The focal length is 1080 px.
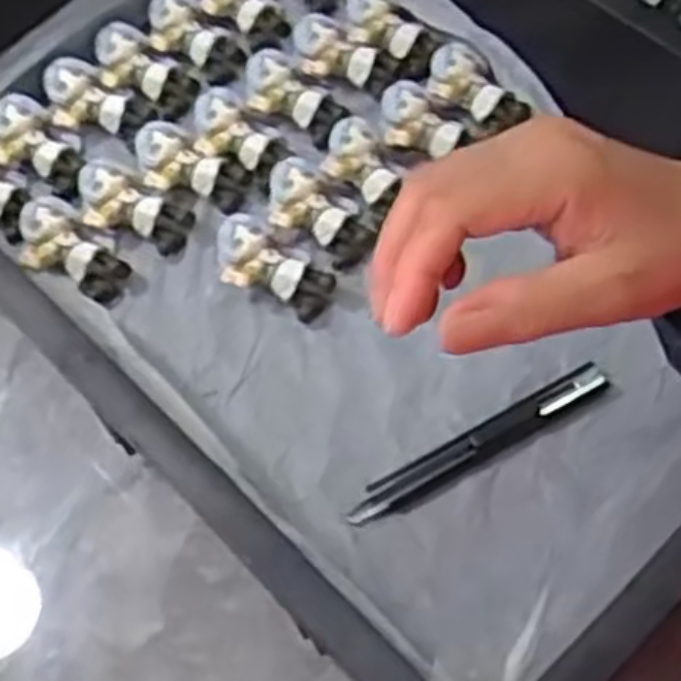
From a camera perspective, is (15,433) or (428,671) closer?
(428,671)

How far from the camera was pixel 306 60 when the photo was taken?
1.866 feet

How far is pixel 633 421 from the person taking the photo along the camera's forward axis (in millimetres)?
480

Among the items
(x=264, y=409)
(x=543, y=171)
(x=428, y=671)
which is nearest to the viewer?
(x=543, y=171)

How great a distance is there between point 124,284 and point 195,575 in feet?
0.502

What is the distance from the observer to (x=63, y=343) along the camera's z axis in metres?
0.430

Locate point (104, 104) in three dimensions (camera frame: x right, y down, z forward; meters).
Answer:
(-0.124, -0.124, 0.578)

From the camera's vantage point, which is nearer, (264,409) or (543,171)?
(543,171)

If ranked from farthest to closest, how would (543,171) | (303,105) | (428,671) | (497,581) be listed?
(303,105), (497,581), (428,671), (543,171)

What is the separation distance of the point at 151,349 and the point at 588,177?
0.258 metres

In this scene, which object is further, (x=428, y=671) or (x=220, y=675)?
(x=220, y=675)

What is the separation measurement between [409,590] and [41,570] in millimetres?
164

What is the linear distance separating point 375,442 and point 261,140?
0.170m

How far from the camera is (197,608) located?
468 mm

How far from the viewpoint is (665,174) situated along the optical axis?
0.346 metres

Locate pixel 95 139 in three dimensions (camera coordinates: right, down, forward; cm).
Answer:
(-13.0, -10.7, 58.5)

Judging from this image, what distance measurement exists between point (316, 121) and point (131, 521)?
0.743ft

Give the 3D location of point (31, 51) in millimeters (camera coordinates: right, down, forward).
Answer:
(-161, -151, 578)

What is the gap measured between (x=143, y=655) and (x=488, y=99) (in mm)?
307

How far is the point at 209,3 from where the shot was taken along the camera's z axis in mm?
602

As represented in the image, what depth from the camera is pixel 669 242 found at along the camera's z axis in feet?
1.097

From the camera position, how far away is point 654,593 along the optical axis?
35.3cm

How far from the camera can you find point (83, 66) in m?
0.580
